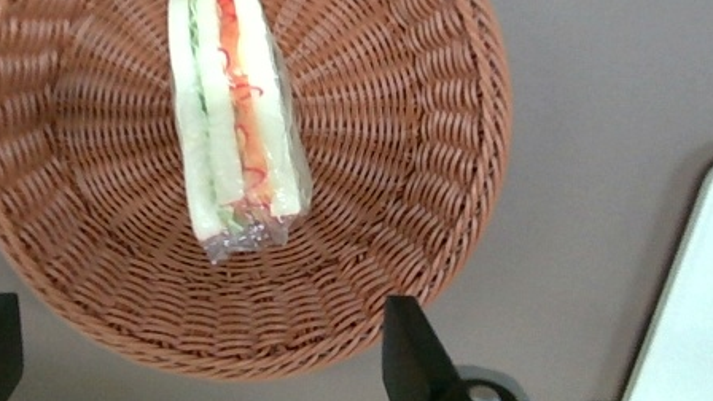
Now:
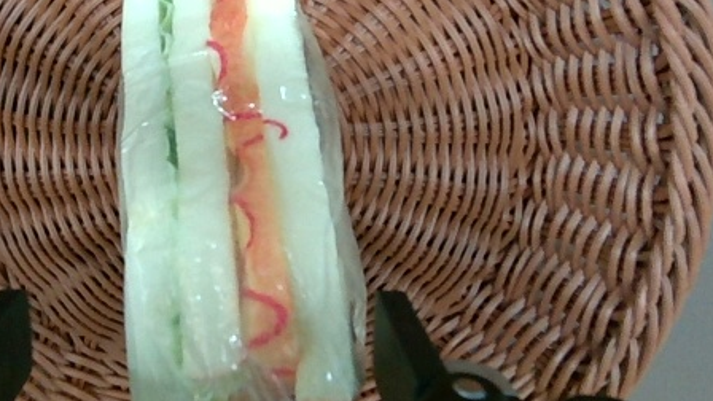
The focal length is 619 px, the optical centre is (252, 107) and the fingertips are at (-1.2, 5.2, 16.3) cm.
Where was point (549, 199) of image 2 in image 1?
[430, 140]
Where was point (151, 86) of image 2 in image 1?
[189, 73]
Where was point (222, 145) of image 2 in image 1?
[228, 100]
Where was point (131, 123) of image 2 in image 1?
[179, 92]
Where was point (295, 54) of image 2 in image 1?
[267, 54]
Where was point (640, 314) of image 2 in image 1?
[474, 199]
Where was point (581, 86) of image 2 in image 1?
[440, 68]
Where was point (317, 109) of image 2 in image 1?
[280, 82]
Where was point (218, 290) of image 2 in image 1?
[231, 168]
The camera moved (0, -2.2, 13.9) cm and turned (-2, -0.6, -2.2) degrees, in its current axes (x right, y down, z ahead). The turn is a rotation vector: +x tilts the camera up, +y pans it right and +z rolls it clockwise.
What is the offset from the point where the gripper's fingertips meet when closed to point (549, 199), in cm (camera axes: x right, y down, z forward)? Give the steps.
In image 1: (430, 140)
Lens distortion: small
Without the rotation = (430, 140) rotated by (2, 0.6, 2.2) degrees = (436, 125)
Disparity in x = 436 - 549 = -113 px
Pixels from centre = 436 - 252 = 184 px
Depth = (focal length · move right - pixels from centre · move ahead) / disparity = (619 · 0 - 184 · 13.9) / (-113) = (0 - 2557.6) / (-113) = -2557.6 / (-113) = 22.6 cm
Right of the camera = (x - centre x) · depth / focal length = (549 - 252) · 22.6 / 619 = 10.8 cm
Down from the camera = (y - centre y) · depth / focal length = (199 - 107) · 22.6 / 619 = 3.4 cm
From the fingertips = (right, down, depth) - fingertips = (10.8, 3.4, 22.6) - (-1.2, 5.2, 16.3) = (12.0, -1.8, 6.3) cm
Between the fingers? no
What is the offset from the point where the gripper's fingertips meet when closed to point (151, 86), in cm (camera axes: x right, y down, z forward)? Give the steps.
In image 1: (189, 73)
Lens distortion: small
Without the rotation = (189, 73) rotated by (2, 0.6, 2.2) degrees = (197, 49)
Disparity in x = 197 - 151 = 46 px
Pixels from centre = 197 - 252 = -55 px
Depth = (focal length · move right - pixels from centre · move ahead) / disparity = (619 · 0 - (-55) · 13.9) / 46 = (0 - (-764.5)) / 46 = 764.5 / 46 = 16.6 cm
Right of the camera = (x - centre x) · depth / focal length = (151 - 252) · 16.6 / 619 = -2.7 cm
Down from the camera = (y - centre y) · depth / focal length = (86 - 107) · 16.6 / 619 = -0.6 cm
From the fingertips = (right, down, depth) - fingertips = (-2.7, -0.6, 16.6) - (-1.2, 5.2, 16.3) = (-1.5, -5.8, 0.3) cm
Between the fingers? no
